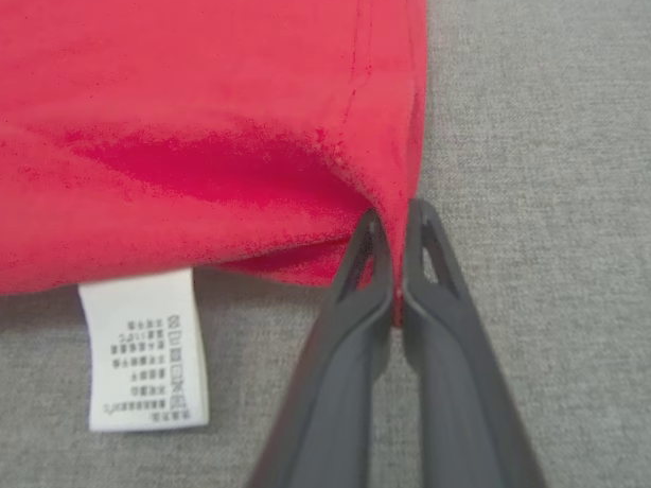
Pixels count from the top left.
> To put the care label at pixel column 144, row 348 dead centre, is aiming the camera a bit more to the right the correct fix?
No.
> A puck slides from the garment at pixel column 29, row 66 horizontally toward the right border of the image. Will it go over the image's central vertical line?
Yes.
